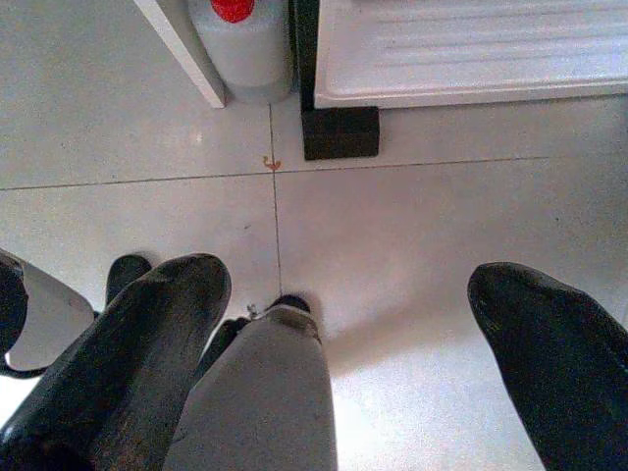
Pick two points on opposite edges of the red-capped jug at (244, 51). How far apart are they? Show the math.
True size ≈ 10.0 cm
Opposite edges: (206, 51), (291, 51)
Size in pixels = 291 − 206 = 85 px
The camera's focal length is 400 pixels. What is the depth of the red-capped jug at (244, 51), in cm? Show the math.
Distance from the camera = focal length × true size ÷ size in pixels = 400 × 10.0 ÷ 85 = 47.1 cm
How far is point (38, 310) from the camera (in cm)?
30.9
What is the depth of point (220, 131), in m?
0.622
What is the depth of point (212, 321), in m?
0.095
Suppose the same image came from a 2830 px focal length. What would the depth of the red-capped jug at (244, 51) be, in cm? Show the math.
Distance from the camera = focal length × true size ÷ size in pixels = 2830 × 10.0 ÷ 85 = 332.9 cm
